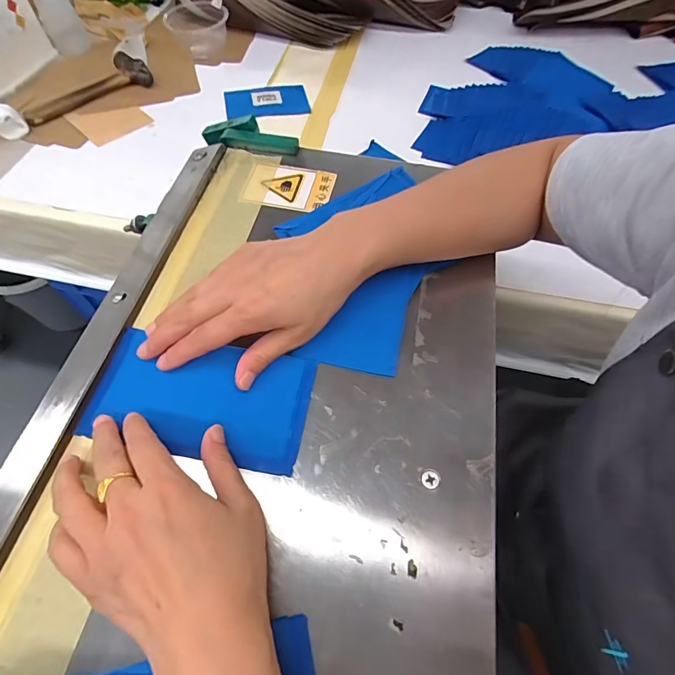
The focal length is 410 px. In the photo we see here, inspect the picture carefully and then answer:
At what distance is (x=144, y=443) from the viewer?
240mm

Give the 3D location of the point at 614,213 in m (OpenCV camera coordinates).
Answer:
(0.182, -0.082, 0.268)

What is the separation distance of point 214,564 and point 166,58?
92.2 cm

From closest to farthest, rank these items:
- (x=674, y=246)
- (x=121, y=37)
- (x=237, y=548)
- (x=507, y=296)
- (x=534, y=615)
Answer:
(x=237, y=548) < (x=674, y=246) < (x=534, y=615) < (x=507, y=296) < (x=121, y=37)

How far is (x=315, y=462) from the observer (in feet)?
0.89

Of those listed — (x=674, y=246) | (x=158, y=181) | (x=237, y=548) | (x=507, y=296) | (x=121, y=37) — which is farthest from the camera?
(x=121, y=37)

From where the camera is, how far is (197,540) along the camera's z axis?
8.00 inches

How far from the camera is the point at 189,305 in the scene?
28.9 cm

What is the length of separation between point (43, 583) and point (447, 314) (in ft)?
1.05

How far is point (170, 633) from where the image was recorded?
0.602ft

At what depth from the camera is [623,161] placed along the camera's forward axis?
0.891 ft

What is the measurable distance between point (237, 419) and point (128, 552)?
0.10 metres

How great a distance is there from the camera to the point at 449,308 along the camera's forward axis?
1.118 ft

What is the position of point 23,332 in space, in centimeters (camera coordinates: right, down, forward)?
(-103.8, -1.6, 134.7)

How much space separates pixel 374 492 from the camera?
26.6cm

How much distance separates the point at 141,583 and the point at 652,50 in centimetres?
120.7

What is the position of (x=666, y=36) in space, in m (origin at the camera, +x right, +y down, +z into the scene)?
(0.669, -0.612, 0.830)

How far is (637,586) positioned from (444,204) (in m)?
0.26

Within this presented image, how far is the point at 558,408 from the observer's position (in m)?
0.51

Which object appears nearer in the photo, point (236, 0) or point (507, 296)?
point (507, 296)

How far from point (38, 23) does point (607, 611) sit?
3.695 feet

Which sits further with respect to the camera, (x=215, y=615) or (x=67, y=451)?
(x=67, y=451)

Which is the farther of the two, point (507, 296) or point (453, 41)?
point (453, 41)
